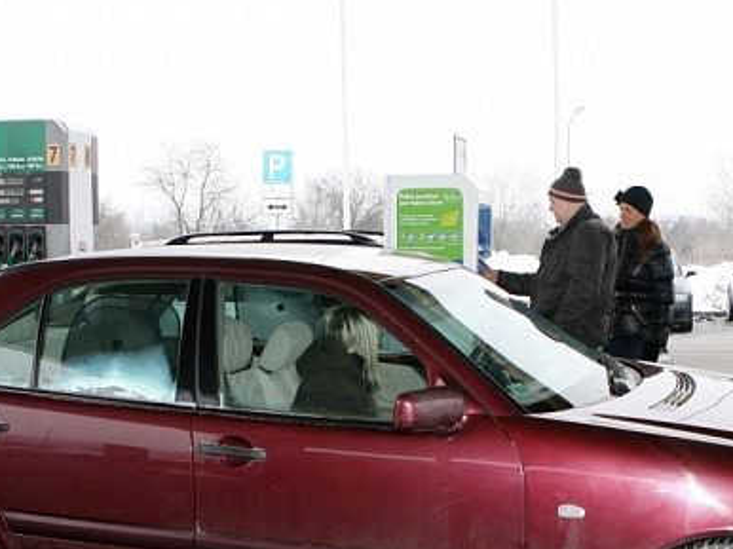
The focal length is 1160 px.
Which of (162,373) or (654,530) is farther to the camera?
(162,373)

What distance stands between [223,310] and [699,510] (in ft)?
5.95

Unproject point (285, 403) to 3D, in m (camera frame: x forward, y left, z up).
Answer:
(4.08, 0.28, -0.46)

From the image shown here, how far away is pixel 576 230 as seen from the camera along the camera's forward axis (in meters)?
6.50

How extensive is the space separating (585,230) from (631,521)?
3.07 m

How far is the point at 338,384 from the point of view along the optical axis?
4050 mm

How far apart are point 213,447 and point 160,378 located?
38cm

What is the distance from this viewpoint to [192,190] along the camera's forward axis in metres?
31.8

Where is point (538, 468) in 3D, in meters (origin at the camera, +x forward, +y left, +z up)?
(3.68, -0.55, -0.62)

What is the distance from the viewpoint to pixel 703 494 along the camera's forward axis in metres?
3.52

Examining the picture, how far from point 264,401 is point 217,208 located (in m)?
28.0

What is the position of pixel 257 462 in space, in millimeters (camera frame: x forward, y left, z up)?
(3972, 375, -648)

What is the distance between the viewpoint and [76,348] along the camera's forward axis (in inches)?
174

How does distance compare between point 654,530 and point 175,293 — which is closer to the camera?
point 654,530

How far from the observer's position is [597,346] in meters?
6.57

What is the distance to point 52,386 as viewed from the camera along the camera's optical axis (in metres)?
4.38

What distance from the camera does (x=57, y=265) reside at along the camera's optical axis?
4578 millimetres

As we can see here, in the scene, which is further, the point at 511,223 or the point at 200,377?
the point at 511,223

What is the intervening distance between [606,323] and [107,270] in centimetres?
311

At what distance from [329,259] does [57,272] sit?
1075mm

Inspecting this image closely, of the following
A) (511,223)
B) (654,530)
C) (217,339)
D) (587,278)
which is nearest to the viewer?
(654,530)

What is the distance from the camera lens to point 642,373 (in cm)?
500

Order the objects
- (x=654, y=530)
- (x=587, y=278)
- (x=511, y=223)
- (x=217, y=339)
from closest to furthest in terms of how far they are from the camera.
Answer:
(x=654, y=530) → (x=217, y=339) → (x=587, y=278) → (x=511, y=223)
